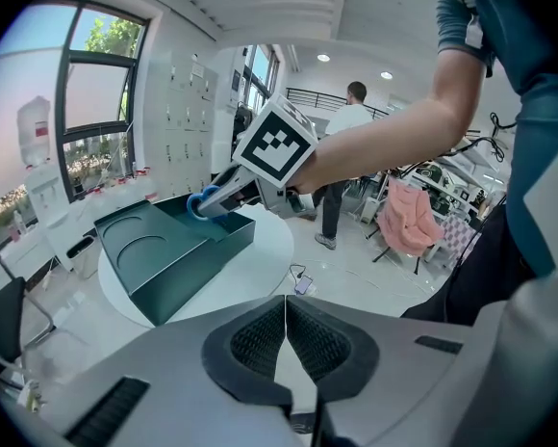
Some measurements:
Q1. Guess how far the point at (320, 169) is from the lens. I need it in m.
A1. Roughly 0.171 m.

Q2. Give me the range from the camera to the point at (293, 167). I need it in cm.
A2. About 15.0 cm from the camera.

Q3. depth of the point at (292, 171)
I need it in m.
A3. About 0.154 m from the camera.

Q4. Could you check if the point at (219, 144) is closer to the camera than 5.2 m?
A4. yes

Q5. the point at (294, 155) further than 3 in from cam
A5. yes

